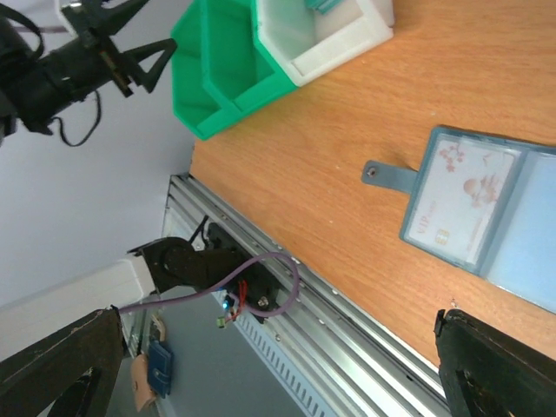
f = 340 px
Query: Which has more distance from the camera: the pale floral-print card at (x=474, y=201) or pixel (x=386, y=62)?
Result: pixel (x=386, y=62)
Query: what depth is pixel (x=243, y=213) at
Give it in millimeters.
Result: 528
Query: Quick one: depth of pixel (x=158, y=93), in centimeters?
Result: 65
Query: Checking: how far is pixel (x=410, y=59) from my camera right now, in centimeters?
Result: 31
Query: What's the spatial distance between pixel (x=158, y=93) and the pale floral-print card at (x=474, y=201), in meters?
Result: 0.59
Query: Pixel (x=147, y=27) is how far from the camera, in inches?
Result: 24
